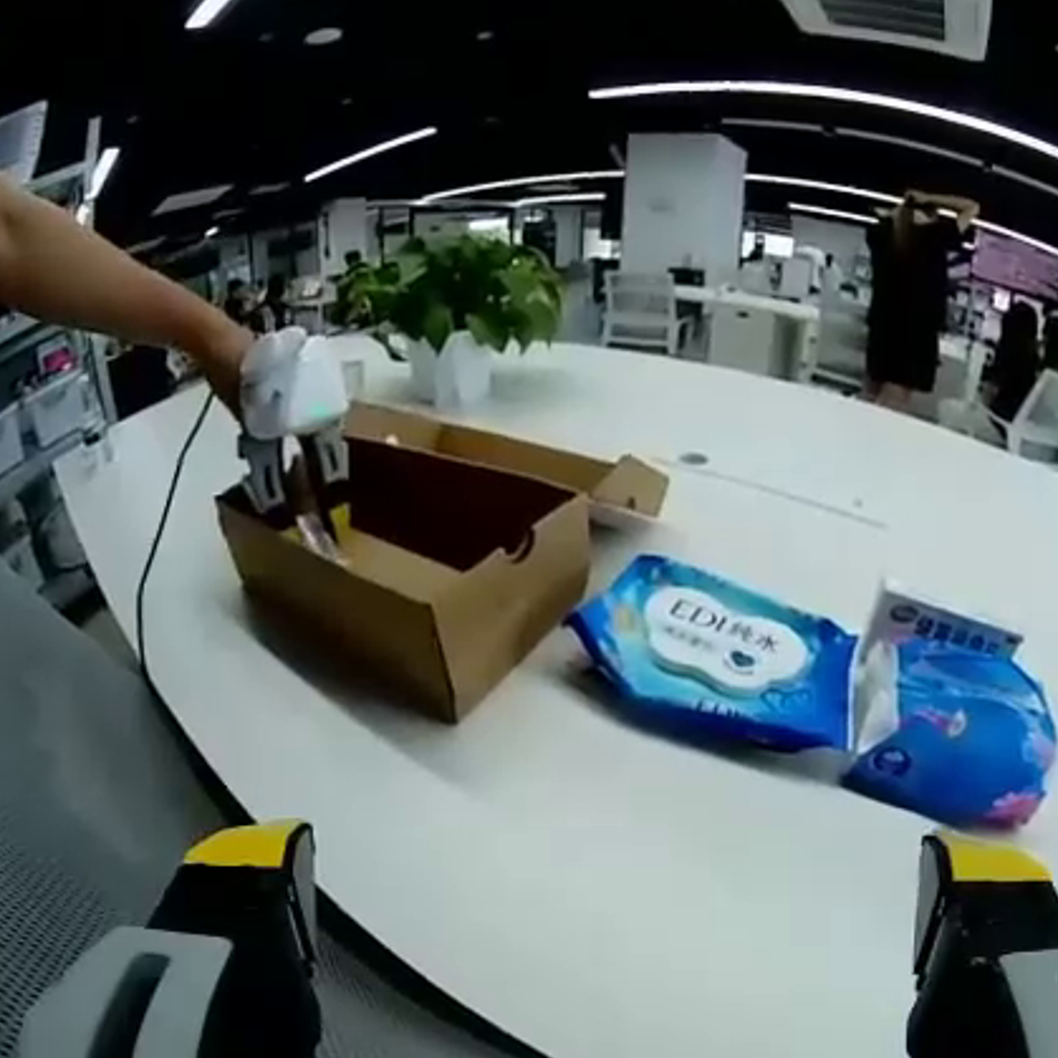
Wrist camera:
With pixel columns counted from the left edge, is the wipes pack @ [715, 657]'s column minus the centre column positive or negative?
A: negative
B: positive
Answer: B
If x increases rightward in the image, is the image x of the wipes pack minus the image x of the potted plant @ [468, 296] negative or positive?
A: positive
B: negative
Answer: A
